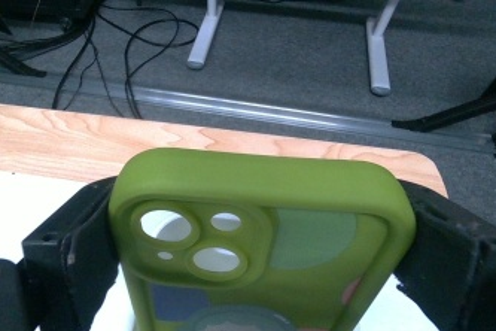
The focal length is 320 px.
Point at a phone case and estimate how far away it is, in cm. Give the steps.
Position in the image: (264, 240)
Edges: (119, 253), (404, 253)
Apparent size = 404 − 119 = 285 px
Physical size ≈ 7.0 cm
Depth = focal length × physical size / apparent size = 320 × 7.0 / 285 = 7.9 cm
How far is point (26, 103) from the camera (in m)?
1.220
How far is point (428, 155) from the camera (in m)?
1.134
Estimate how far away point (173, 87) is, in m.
1.302
